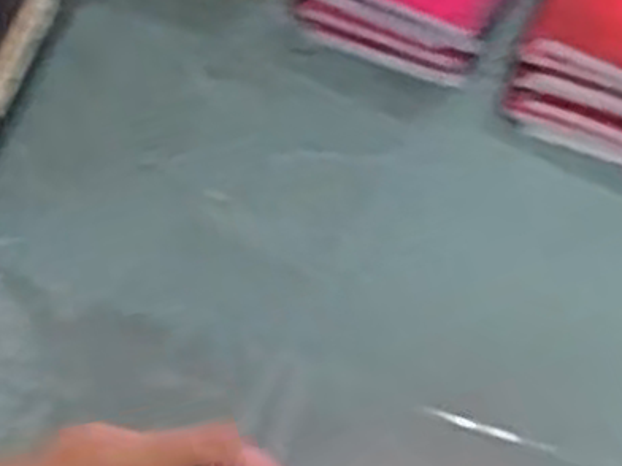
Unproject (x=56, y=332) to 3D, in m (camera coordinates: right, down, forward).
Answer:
(-0.117, 0.046, 0.550)

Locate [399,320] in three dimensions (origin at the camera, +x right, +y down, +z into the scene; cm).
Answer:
(3.7, 3.9, 55.8)

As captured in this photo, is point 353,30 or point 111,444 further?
point 353,30

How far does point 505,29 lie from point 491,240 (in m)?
0.112

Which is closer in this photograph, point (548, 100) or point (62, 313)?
point (62, 313)

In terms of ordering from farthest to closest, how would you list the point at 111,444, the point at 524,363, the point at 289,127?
1. the point at 289,127
2. the point at 524,363
3. the point at 111,444

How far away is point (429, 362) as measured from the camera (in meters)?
0.547

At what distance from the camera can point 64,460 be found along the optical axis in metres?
0.371

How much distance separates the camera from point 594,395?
54.1 cm

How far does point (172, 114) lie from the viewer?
2.012 ft

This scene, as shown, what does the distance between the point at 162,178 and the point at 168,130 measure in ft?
0.092

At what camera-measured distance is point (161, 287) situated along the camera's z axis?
566 mm

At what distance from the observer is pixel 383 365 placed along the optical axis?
54.6 centimetres

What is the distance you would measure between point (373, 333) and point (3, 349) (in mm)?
166

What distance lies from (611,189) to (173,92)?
21.3 centimetres

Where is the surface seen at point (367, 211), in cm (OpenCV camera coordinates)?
(2.5, -1.0, 59.1)

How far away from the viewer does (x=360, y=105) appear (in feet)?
2.065

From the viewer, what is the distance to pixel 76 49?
0.624 metres

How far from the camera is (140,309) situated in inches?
22.08

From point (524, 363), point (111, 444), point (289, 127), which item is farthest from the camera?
point (289, 127)

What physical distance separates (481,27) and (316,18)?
0.082m

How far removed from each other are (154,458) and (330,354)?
188 millimetres
